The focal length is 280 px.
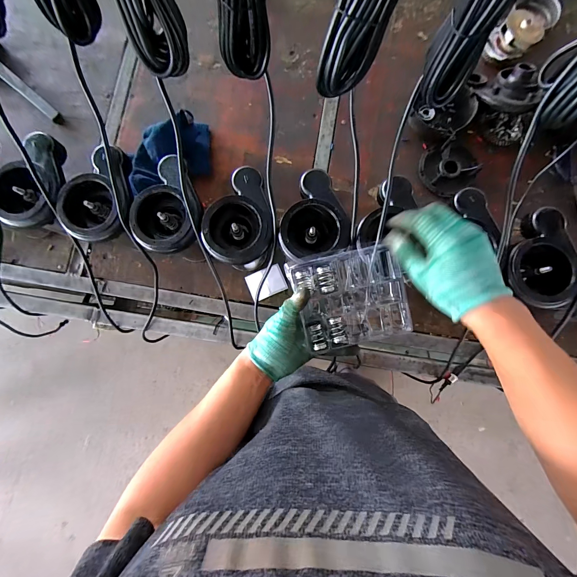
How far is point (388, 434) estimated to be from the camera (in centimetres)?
28.9

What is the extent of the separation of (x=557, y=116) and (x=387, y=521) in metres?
0.448

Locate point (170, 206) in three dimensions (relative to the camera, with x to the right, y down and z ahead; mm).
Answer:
(-215, -149, 519)

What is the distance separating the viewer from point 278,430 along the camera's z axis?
292 millimetres

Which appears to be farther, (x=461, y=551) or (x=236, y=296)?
(x=236, y=296)

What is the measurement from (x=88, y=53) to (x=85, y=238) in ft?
1.896

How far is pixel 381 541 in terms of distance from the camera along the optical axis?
0.183 m

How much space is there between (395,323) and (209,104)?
0.695 meters

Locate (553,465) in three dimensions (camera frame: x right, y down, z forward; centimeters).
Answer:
(27.1, 18.1, 29.0)

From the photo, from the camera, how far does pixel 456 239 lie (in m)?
0.295

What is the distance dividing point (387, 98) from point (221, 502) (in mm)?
852

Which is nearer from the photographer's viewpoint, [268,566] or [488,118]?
[268,566]

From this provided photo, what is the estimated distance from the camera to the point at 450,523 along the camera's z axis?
0.626 ft

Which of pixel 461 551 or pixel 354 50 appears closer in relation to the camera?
pixel 461 551

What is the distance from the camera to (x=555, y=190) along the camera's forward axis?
0.646 m

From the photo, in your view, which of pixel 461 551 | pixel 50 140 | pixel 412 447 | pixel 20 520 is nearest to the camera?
pixel 461 551

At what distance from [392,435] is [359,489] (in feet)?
0.281

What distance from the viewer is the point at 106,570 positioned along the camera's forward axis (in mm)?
235

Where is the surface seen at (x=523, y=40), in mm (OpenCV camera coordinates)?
(534, -563, 644)

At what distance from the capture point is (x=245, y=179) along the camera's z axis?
1.620 feet

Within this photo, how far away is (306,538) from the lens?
0.188 m

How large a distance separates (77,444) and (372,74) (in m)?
1.817

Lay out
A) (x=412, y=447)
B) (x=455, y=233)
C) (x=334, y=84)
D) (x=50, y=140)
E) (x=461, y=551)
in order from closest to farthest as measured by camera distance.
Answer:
1. (x=461, y=551)
2. (x=412, y=447)
3. (x=455, y=233)
4. (x=334, y=84)
5. (x=50, y=140)
